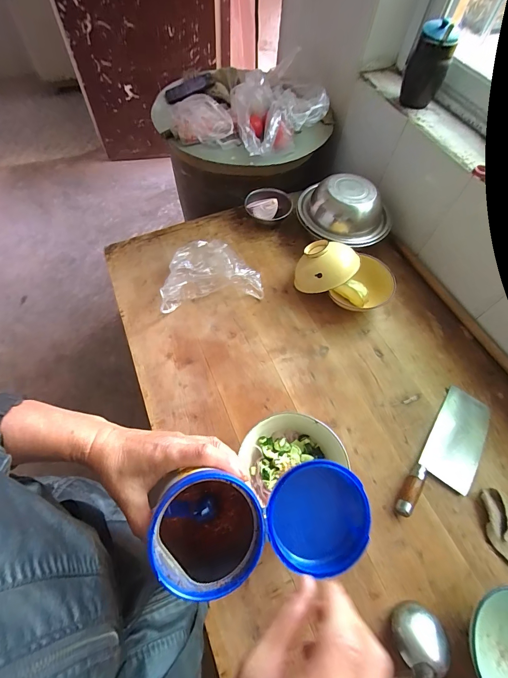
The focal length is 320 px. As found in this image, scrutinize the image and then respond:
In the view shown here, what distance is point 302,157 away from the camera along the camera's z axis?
3.380ft

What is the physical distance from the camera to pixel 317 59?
100.9 cm

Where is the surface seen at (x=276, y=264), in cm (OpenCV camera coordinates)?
(6.8, -22.4, 96.4)

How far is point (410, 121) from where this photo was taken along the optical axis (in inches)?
34.81

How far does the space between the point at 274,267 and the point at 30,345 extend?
131.0cm

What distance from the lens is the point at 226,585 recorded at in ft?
0.921

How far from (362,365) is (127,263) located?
73.3 cm

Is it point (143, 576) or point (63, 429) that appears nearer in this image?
point (63, 429)

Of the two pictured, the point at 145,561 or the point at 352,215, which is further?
the point at 352,215

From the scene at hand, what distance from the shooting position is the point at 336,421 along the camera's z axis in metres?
0.736

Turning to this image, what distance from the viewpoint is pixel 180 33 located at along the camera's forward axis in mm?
1997

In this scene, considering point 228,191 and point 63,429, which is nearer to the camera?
point 63,429

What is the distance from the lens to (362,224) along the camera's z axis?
91.0cm

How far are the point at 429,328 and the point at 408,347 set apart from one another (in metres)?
0.087

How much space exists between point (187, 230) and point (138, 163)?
1871 mm

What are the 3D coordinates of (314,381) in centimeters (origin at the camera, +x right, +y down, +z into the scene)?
(14.6, 10.4, 77.4)

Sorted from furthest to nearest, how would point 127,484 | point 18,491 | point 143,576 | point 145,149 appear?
point 145,149 > point 143,576 > point 127,484 > point 18,491

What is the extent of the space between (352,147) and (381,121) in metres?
0.101

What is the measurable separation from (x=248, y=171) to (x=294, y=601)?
1067 millimetres

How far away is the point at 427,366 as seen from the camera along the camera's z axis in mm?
796

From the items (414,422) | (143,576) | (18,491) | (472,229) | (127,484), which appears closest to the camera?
(18,491)

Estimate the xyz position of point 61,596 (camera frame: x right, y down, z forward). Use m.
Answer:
(-0.121, 0.162, 0.200)

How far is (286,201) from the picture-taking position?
1.015 metres
